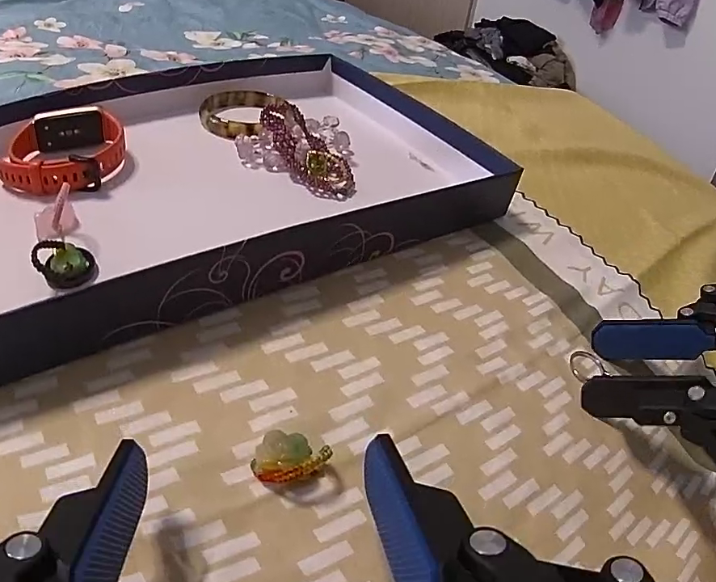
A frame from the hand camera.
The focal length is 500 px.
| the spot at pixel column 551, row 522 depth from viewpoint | 14.6 cm. |
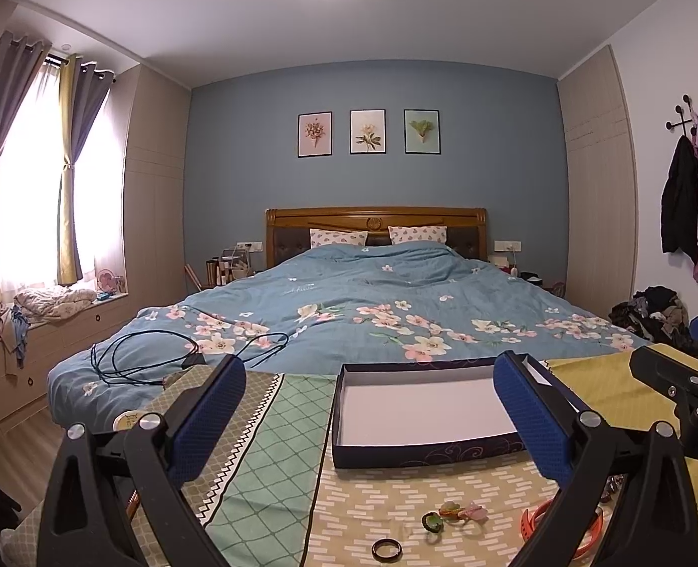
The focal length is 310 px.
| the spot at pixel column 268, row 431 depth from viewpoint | 32.3 cm. |
